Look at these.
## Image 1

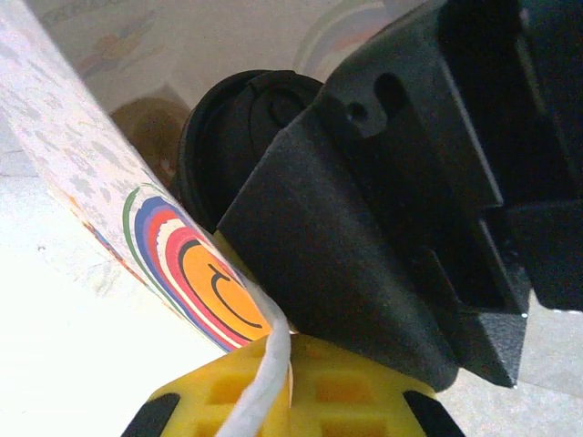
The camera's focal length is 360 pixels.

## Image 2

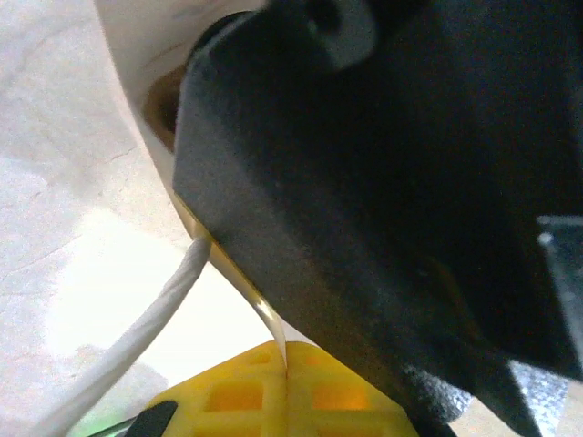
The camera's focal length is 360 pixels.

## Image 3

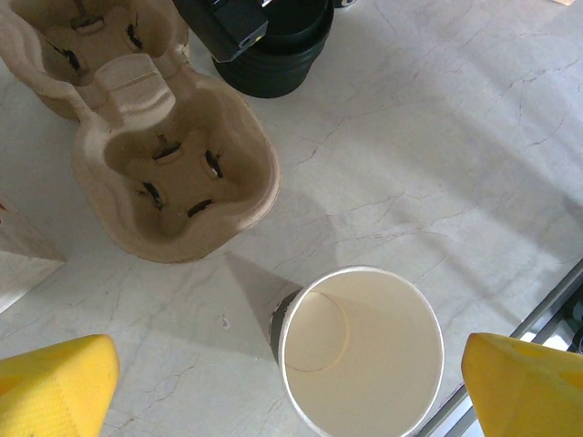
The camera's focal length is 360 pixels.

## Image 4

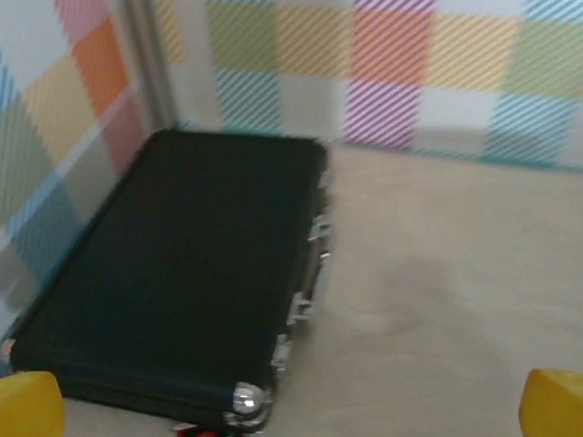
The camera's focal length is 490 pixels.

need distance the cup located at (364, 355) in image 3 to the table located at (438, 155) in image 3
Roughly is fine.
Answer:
In the real scene, the cup located at (364, 355) in image 3 and the table located at (438, 155) in image 3 are separated by 20 cm, point to point.
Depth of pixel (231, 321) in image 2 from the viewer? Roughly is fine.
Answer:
Looking through the camera, pixel (231, 321) in image 2 is about 34 cm away.
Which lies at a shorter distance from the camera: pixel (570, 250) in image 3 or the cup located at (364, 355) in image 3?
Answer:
Out of pixel (570, 250) in image 3 and the cup located at (364, 355) in image 3, closest to the camera is the cup located at (364, 355) in image 3.
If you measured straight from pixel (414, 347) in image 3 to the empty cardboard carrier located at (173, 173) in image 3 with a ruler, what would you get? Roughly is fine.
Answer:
The estimated distance from the empty cardboard carrier located at (173, 173) in image 3 to pixel (414, 347) in image 3 is 19 cm.
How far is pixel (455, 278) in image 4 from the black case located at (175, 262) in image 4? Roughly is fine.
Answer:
Pixel (455, 278) in image 4 and the black case located at (175, 262) in image 4 are 27 cm apart.
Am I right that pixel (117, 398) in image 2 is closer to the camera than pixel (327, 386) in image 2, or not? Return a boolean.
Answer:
false
